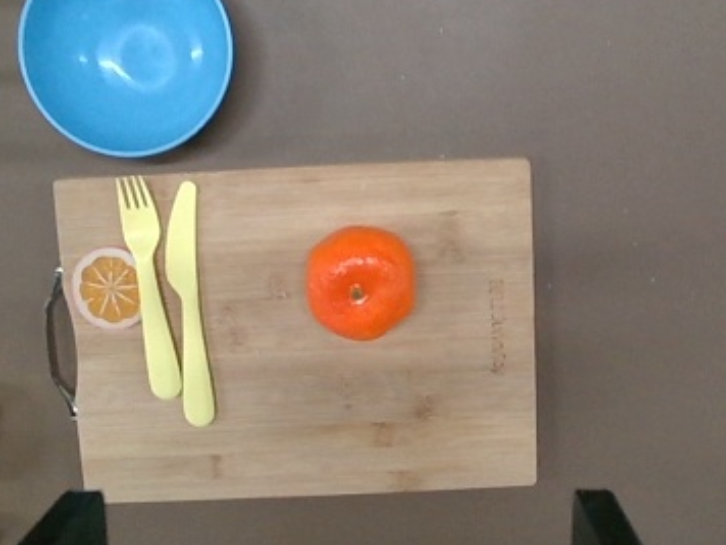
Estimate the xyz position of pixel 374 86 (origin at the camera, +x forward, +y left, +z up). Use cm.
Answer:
(54.2, -0.8, 12.9)

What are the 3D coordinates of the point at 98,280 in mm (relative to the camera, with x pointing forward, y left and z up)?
(560, 184, -5)

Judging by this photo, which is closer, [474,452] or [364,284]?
[364,284]

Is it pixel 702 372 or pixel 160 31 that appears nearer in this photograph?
pixel 160 31

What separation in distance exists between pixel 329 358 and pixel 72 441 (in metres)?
0.20

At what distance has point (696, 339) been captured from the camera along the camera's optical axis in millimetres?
571

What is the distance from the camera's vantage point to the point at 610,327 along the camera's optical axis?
0.57m

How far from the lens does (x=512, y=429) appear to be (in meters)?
0.57

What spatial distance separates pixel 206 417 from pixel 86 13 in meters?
0.29

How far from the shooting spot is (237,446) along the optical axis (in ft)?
1.92

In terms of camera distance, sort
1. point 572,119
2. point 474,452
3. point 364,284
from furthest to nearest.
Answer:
point 474,452
point 572,119
point 364,284

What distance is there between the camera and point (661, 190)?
0.55 m

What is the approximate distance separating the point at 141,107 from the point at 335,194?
0.14 meters

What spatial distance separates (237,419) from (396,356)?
0.405 ft

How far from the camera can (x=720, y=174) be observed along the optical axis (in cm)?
54.6

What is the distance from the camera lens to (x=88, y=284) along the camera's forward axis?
561 millimetres

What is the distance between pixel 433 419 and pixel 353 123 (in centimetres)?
21.8

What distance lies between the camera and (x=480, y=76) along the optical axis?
53.8 cm

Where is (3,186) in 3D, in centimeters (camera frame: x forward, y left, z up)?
(56.4, 25.5, 6.1)

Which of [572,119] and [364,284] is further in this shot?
[572,119]

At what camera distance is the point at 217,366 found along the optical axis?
0.57 m

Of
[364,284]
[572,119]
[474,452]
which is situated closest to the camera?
[364,284]

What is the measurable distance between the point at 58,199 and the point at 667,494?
0.49 metres
